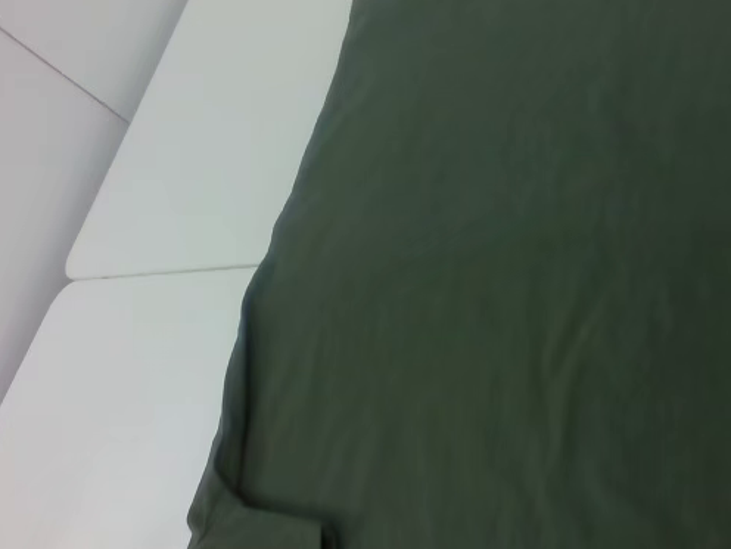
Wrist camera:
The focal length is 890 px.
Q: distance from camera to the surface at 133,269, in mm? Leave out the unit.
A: 776
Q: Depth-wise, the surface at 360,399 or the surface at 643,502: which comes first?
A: surface at 643,502
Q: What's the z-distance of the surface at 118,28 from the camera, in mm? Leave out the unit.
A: 942
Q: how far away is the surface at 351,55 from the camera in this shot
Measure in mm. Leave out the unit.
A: 714
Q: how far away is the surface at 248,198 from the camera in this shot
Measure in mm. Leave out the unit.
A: 709
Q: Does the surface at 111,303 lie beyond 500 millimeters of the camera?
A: yes
